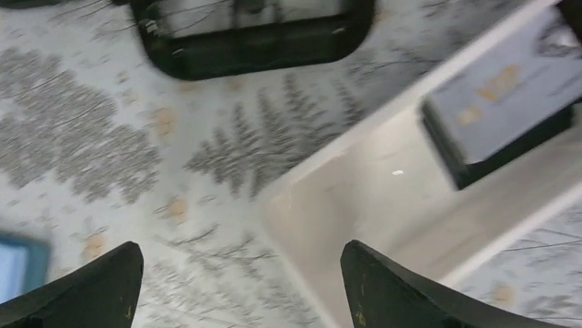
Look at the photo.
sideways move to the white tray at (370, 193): right: 8.4 cm
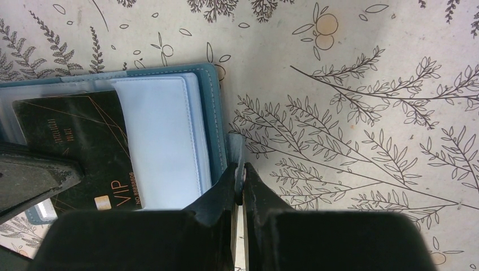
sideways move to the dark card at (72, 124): left: 10.0 cm
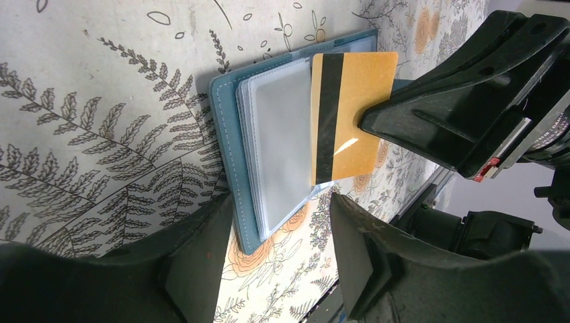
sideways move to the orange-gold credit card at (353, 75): right: 4.1 cm
